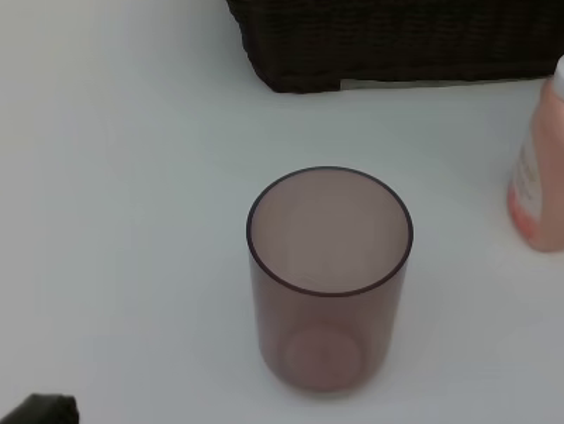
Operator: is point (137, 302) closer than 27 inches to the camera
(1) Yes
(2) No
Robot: 1
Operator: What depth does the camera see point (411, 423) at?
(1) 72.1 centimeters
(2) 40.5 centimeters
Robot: 2
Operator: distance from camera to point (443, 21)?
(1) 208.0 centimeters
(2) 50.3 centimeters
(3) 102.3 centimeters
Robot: 2
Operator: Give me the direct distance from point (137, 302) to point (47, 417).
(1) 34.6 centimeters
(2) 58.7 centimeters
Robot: 1
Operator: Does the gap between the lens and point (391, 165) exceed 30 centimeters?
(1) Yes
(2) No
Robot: 1
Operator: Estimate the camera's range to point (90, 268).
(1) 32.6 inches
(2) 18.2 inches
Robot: 2
